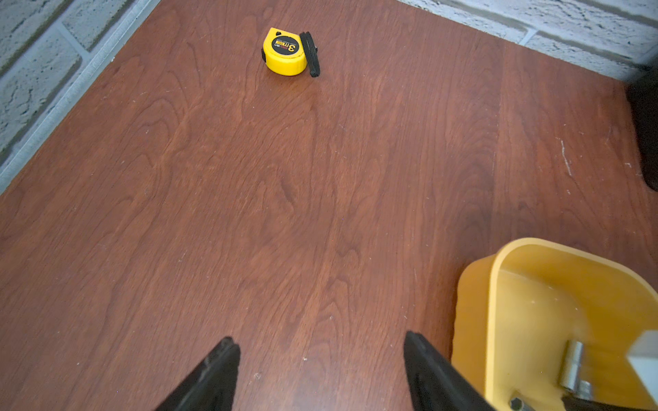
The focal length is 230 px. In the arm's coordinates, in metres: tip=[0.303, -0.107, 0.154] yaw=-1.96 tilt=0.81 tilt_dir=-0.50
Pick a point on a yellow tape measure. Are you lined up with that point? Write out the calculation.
Yellow tape measure: at (289, 50)
Going straight down, the gripper lands at: (309, 311)
Error right in the image ≈ -0.032 m
Error up in the image ≈ 0.296 m
Image right, in the arm's axes = (cos(yaw), sin(yaw)) = (cos(-1.96), sin(-1.96)) = (-0.379, -0.925)
Image up, in the arm's axes = (-sin(yaw), cos(yaw)) = (0.925, -0.379)
Move = error right * image right + error up * image up = -0.032 * (-0.379, -0.925) + 0.296 * (0.925, -0.379) = (0.286, -0.083) m
Target = tip + move = (0.303, -0.107) + (0.286, -0.083) = (0.589, -0.190) m
Length of the move = sqrt(0.286^2 + (-0.083)^2) = 0.298 m
Lined up (within 0.02 m)? 0.298 >= 0.02, so no
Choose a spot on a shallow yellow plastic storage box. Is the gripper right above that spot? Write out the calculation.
Shallow yellow plastic storage box: at (540, 294)
Going straight down, the gripper lands at: (309, 311)
Error right in the image ≈ 0.261 m
Error up in the image ≈ 0.013 m
Image right, in the arm's axes = (cos(yaw), sin(yaw)) = (cos(-1.96), sin(-1.96)) = (-0.379, -0.925)
Image up, in the arm's axes = (-sin(yaw), cos(yaw)) = (0.925, -0.379)
Move = error right * image right + error up * image up = 0.261 * (-0.379, -0.925) + 0.013 * (0.925, -0.379) = (-0.087, -0.246) m
Target = tip + move = (0.303, -0.107) + (-0.087, -0.246) = (0.216, -0.353) m
Length of the move = sqrt((-0.087)^2 + (-0.246)^2) = 0.261 m
Lined up (within 0.02 m)? 0.261 >= 0.02, so no
